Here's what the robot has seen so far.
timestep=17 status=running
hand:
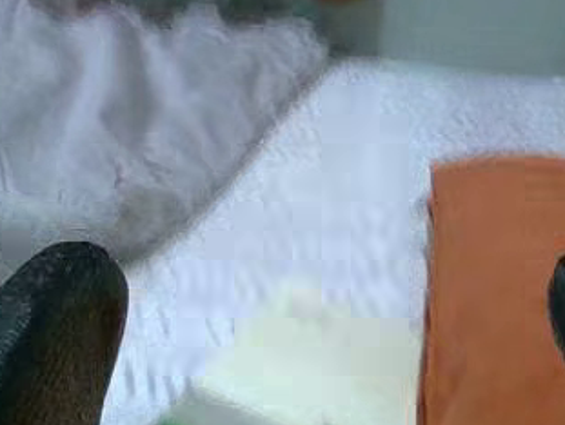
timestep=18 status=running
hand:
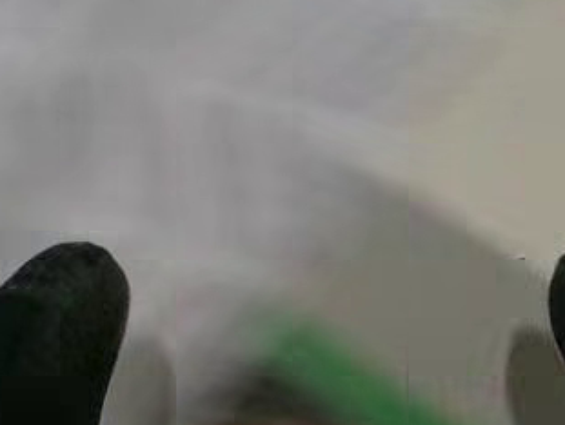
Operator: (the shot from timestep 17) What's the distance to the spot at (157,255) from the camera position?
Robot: Around 65.6 cm.
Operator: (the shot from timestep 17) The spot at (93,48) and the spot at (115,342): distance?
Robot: My estimate is 99.2 cm.
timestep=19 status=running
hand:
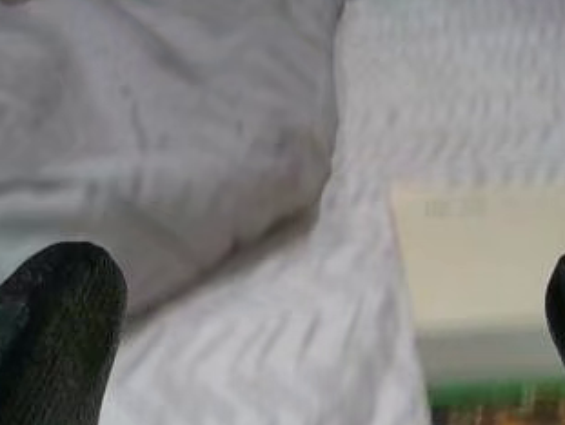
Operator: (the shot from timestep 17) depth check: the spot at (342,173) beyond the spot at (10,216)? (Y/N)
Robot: Y
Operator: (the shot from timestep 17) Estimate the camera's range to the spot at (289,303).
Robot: Around 60.0 cm.
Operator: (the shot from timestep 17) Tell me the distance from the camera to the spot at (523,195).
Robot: About 57.6 cm from the camera.
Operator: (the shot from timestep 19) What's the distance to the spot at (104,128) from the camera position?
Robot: The depth is 57.1 cm.
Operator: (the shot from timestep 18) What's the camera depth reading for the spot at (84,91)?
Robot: It's 15.9 cm away.
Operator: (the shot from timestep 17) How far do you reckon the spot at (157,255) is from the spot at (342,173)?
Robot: Around 25.7 cm.
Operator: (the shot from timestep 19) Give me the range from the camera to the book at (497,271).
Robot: That's 38.9 cm.
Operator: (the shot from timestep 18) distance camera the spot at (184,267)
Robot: I'd say 14.2 cm.
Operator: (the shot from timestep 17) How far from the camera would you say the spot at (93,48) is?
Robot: Estimated at 103.4 cm.
